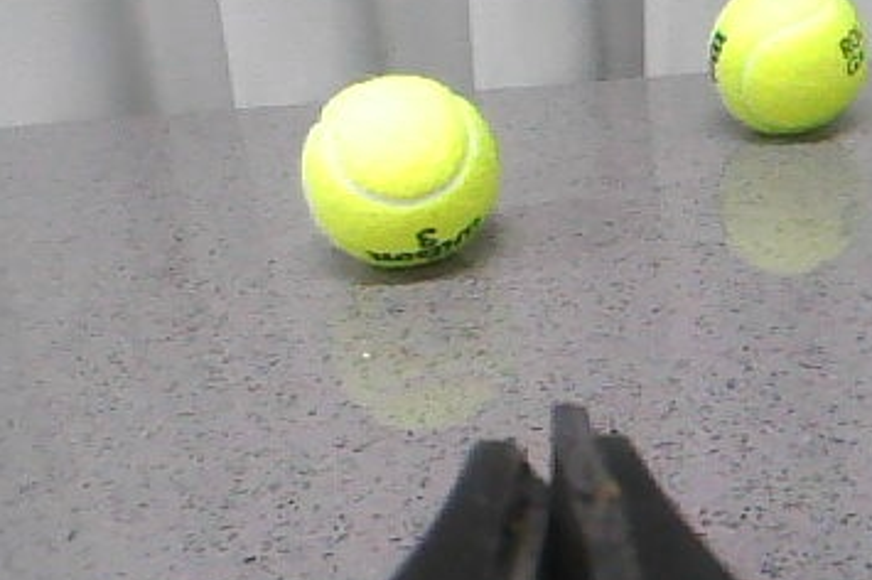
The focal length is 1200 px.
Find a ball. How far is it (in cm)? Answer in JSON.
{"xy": [401, 170], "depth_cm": 39.6}
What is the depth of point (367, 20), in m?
0.66
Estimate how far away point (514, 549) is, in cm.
9.8
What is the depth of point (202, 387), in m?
0.36
